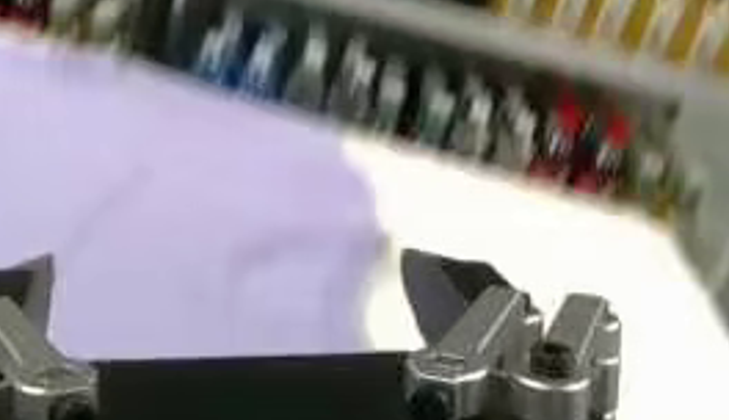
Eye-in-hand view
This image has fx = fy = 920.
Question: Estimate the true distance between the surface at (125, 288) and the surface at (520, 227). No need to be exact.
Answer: 8 inches

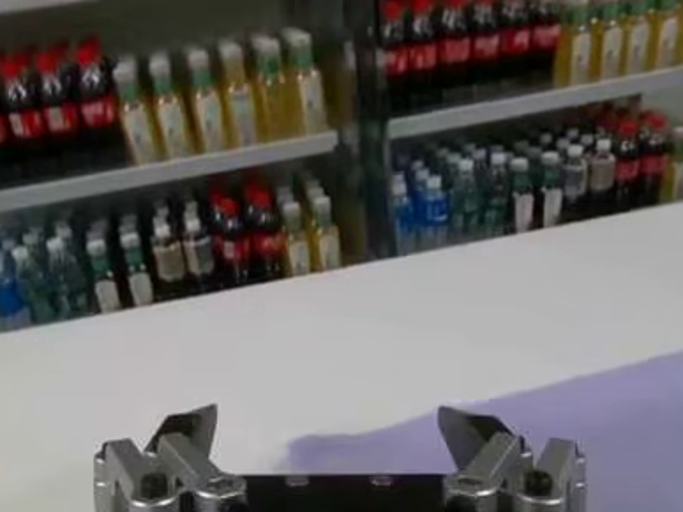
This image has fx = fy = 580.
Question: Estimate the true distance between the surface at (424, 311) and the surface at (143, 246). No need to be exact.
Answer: 39 inches

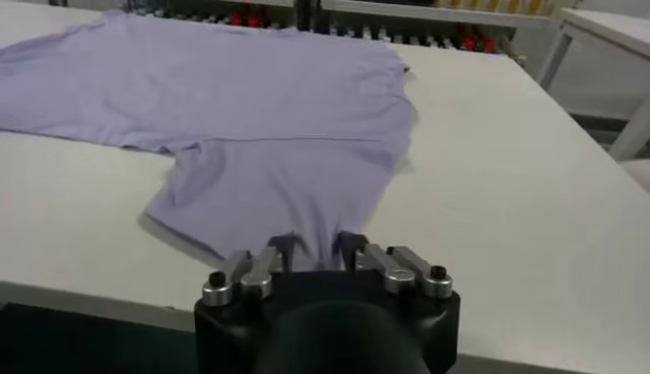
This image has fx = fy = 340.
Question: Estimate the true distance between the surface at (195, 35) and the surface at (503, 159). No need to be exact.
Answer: 19 inches

